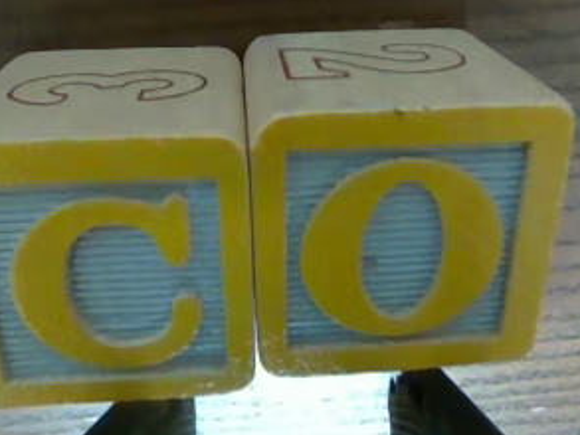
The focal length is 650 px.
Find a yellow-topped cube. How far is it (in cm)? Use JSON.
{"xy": [412, 135], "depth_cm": 5.7}
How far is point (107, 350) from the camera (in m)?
0.062
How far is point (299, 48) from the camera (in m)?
0.075
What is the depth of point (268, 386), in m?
0.107
